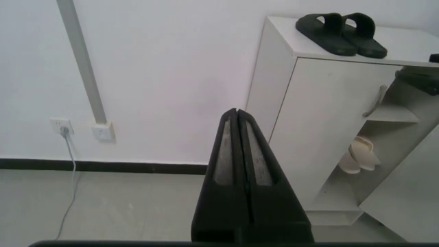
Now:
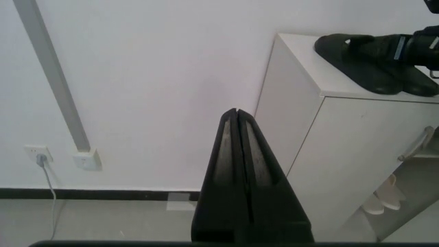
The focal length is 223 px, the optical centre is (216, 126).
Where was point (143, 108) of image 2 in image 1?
[154, 83]
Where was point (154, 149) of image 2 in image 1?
[162, 122]
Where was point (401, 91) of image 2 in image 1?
[356, 53]
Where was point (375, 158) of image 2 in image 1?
[344, 115]
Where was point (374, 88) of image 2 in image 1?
[336, 50]
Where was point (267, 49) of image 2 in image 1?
[258, 31]
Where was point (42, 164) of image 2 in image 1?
[65, 135]
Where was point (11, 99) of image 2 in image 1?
[43, 75]
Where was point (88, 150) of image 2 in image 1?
[105, 123]
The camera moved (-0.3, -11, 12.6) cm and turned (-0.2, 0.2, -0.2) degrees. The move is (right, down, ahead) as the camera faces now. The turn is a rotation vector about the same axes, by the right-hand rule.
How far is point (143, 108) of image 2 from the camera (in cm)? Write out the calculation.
Same point in image 1: (154, 83)
Lens distortion: small
With the camera's turn undone = (154, 83) rotated by (0.2, -0.2, 0.2) degrees = (153, 82)
Disparity in y = 82 - 108 = -26 px
Pixels from centre = 82 - 126 = -44 px
Depth = (focal length × move down - pixels from centre × move ahead) / disparity = (223 × (-11) - (-44) × 12.6) / (-26) = (-2453 - (-554.4)) / (-26) = -1898.6 / (-26) = 73.0 cm
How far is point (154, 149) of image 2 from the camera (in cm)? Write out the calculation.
Same point in image 1: (162, 122)
Lens distortion: small
With the camera's turn undone = (162, 122) rotated by (0.2, -0.2, 0.2) degrees = (161, 121)
Disparity in y = 121 - 149 = -28 px
Pixels from centre = 121 - 126 = -5 px
Depth = (focal length × move down - pixels from centre × move ahead) / disparity = (223 × (-11) - (-5) × 12.6) / (-28) = (-2453 - (-63)) / (-28) = -2390 / (-28) = 85.4 cm
